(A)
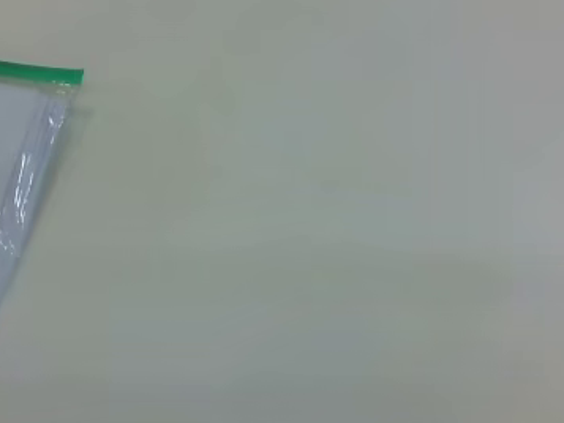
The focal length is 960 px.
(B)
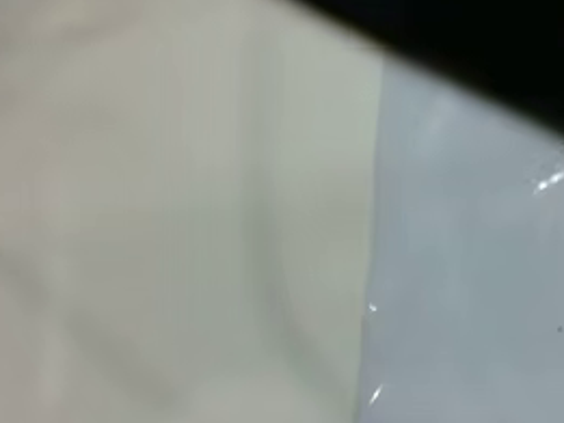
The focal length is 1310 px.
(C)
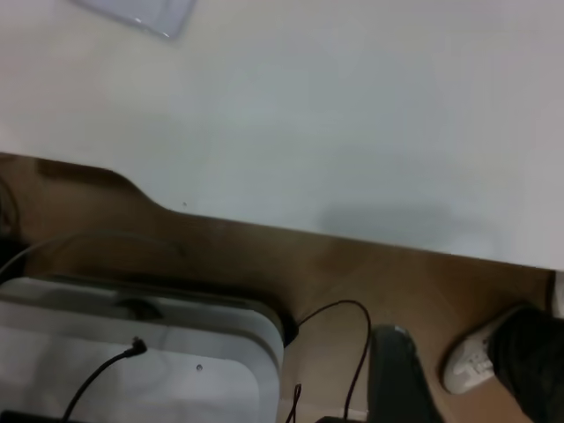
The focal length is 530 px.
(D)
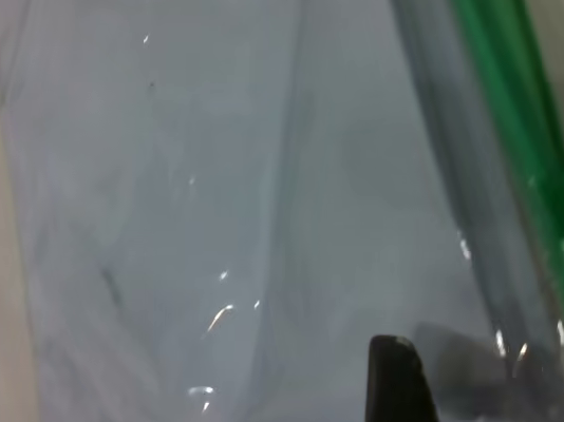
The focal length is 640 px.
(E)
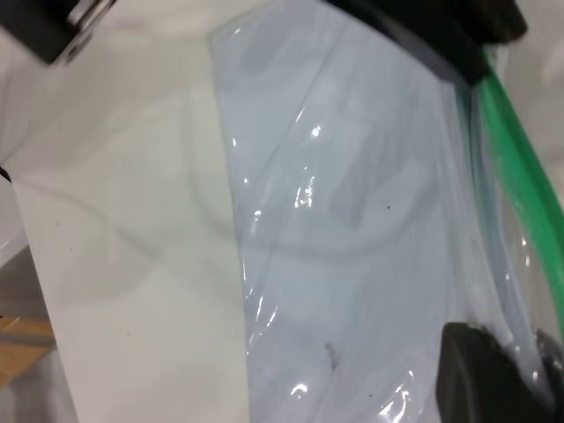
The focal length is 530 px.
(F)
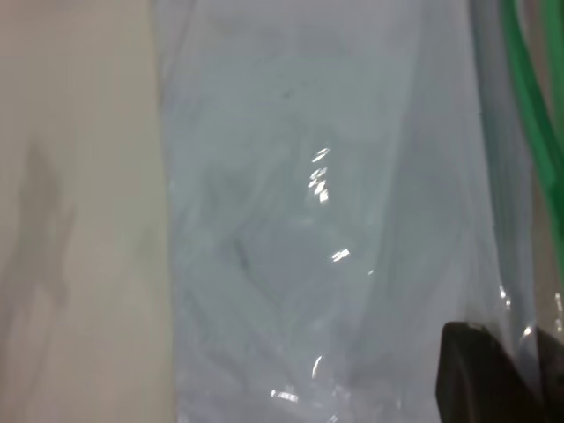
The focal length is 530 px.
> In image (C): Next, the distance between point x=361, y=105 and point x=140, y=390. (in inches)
19 inches
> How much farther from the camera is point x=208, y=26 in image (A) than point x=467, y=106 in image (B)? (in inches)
13 inches
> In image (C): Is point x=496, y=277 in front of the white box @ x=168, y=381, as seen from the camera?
no
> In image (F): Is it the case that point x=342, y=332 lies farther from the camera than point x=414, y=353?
yes
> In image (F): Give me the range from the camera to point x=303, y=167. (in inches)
9 inches
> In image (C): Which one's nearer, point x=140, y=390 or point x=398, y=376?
point x=398, y=376
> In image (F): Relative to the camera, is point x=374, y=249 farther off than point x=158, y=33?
no
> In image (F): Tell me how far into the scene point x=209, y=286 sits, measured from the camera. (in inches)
11 inches
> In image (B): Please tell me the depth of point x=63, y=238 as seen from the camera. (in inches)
14 inches
